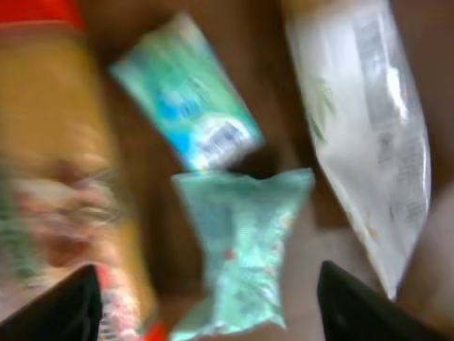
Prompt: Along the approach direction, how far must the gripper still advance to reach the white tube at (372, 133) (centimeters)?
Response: The white tube at (372, 133): 9.9cm.

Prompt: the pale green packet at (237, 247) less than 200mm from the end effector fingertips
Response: Yes

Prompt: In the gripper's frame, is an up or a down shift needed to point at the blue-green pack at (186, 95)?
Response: Move up.

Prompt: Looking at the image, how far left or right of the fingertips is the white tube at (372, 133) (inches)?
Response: 3.7in right, more or less.

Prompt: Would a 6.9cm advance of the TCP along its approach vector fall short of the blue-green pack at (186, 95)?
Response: Yes

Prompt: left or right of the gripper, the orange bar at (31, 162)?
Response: Left for the orange bar at (31, 162).

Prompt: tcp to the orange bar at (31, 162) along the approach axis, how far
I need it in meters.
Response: Approximately 0.073m.

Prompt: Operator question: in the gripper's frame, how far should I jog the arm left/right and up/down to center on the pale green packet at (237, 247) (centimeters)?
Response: Shift 1.6cm right and 4.9cm down.

